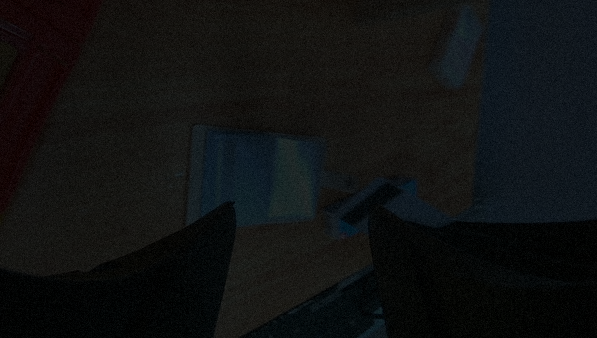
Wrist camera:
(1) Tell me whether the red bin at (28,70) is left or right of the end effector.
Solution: left
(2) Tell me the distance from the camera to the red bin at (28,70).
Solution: 17.9 cm
